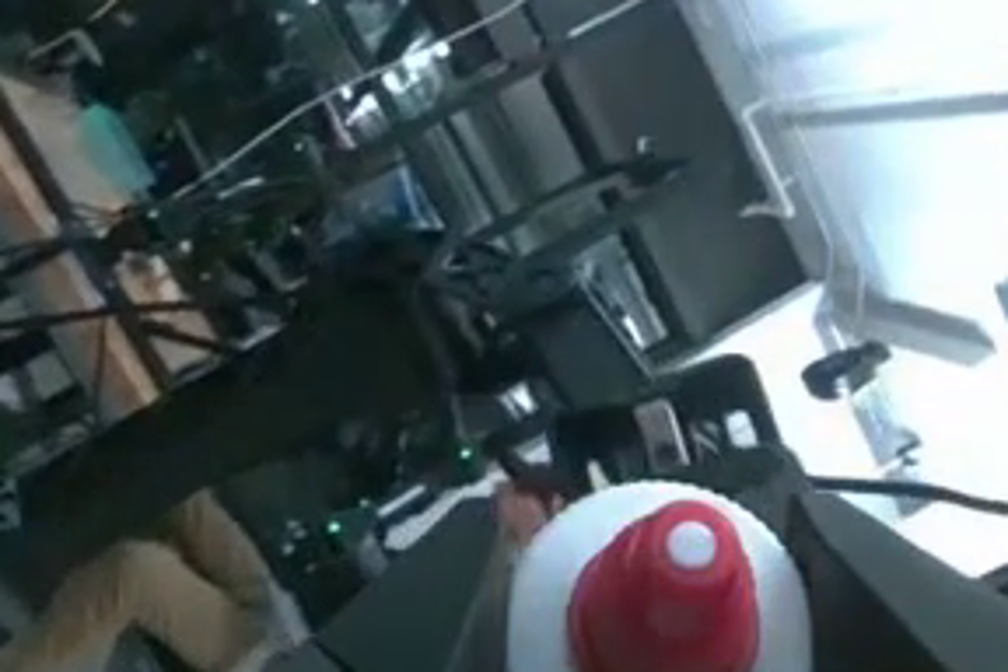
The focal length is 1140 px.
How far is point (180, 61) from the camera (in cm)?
426.6
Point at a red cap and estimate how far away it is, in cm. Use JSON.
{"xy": [666, 586], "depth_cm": 8.7}
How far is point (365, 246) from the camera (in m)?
0.539
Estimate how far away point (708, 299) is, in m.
4.720
